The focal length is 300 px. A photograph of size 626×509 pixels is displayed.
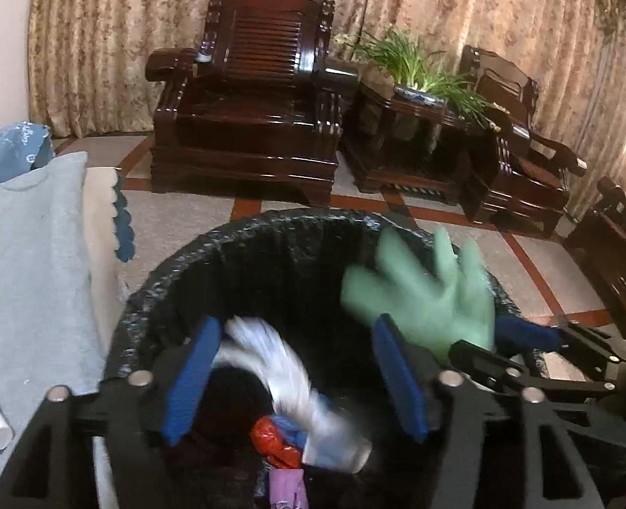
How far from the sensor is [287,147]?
44.51 inches

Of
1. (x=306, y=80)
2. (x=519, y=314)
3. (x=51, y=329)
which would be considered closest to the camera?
(x=51, y=329)

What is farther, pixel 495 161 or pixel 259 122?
pixel 495 161

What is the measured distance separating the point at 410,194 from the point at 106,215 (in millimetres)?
1532

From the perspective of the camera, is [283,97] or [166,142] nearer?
[166,142]

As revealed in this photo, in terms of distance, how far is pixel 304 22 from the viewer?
129.2 cm

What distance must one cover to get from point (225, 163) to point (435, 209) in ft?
3.572

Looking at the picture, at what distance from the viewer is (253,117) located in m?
1.073

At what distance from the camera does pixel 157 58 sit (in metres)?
0.854

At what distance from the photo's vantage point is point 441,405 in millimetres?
69

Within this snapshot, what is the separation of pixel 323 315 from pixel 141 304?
20.6 centimetres

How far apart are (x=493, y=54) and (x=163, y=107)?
6.814 feet

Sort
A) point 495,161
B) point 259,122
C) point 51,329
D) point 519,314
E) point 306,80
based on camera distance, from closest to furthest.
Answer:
point 51,329, point 519,314, point 259,122, point 495,161, point 306,80

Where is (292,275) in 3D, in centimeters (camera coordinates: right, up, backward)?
(-2.0, -2.1, -29.6)

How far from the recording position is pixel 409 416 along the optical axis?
0.072 metres

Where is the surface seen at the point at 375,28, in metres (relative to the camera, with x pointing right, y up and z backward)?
(0.386, 1.310, -1.366)

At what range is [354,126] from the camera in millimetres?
1701

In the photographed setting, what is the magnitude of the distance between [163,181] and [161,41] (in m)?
1.105

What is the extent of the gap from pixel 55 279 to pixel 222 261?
0.473ft

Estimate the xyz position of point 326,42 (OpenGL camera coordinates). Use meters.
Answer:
(0.091, 1.139, -1.332)

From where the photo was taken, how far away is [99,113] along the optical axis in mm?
1563

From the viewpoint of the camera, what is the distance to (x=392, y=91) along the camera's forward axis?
136.0cm
